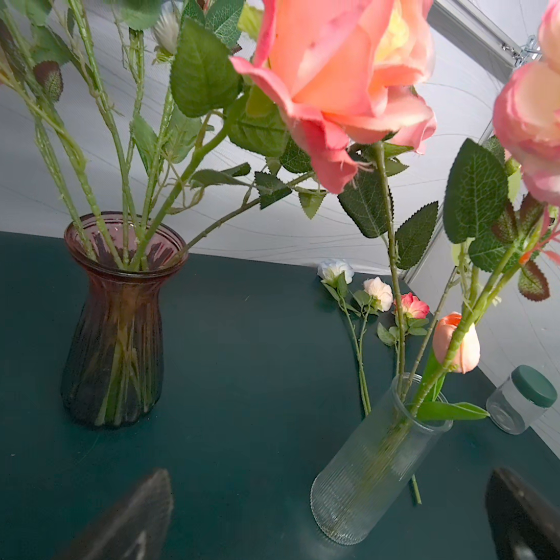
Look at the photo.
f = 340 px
How far does the stem at pixel 381,160 sit to either side of the jaws? [metres]
Answer:
right by 0.039m
what's the side-to-side gap from the fingers to the dark vase at pixel 112,371
[metres]
Answer:
left by 0.224m
Is moving up or moving down in the wrist cam view what aims the gripper at the stem at pixel 381,160?
Answer:
up
Is the dark vase at pixel 112,371 still farther away than 0.54m along the line the tool tip is pointing?
Answer:
no
Need depth of the stem at pixel 381,160 from the camera. [metres]
Answer:
0.250m
